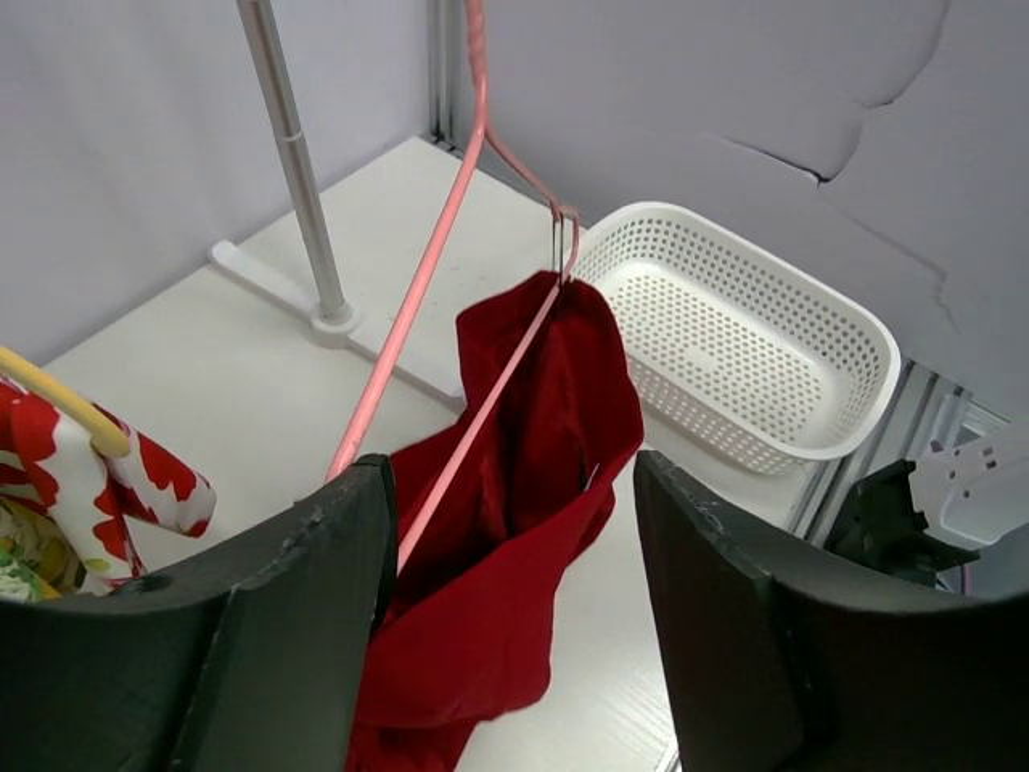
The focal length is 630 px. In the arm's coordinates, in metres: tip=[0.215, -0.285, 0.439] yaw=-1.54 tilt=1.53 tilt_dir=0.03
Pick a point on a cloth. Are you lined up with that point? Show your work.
Cloth: at (55, 475)
Going straight down, the gripper lands at: (465, 725)
Gap right in the image ≈ -0.159 m
Gap up in the image ≈ 0.036 m
Image right, in the arm's axes = (cos(yaw), sin(yaw)) = (cos(-1.54), sin(-1.54)) = (0.031, -1.000)
Image up, in the arm's axes = (-sin(yaw), cos(yaw)) = (1.000, 0.031)
Move = gap right × image right + gap up × image up = -0.159 × (0.031, -1.000) + 0.036 × (1.000, 0.031) = (0.031, 0.160) m
New position = tip + move = (0.215, -0.285) + (0.031, 0.160) = (0.246, -0.125) m
Distance to move = √(0.031² + 0.160²) = 0.163 m
Lined up (within 0.02 m)? 0.163 ≥ 0.02, so no
